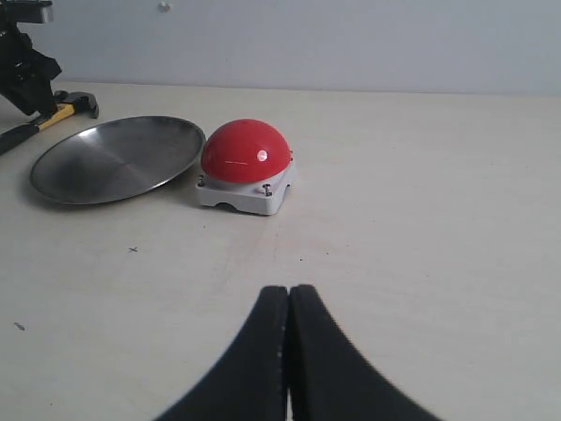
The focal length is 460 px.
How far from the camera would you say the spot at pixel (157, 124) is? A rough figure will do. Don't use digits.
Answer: sixty-three centimetres
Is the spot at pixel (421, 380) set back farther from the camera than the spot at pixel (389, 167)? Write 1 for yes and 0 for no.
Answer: 0
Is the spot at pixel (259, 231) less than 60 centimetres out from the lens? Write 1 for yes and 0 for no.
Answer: 1
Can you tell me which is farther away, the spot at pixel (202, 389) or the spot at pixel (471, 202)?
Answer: the spot at pixel (471, 202)
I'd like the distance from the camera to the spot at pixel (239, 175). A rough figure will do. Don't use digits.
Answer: forty-three centimetres
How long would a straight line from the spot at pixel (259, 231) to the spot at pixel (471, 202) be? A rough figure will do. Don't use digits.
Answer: twenty centimetres
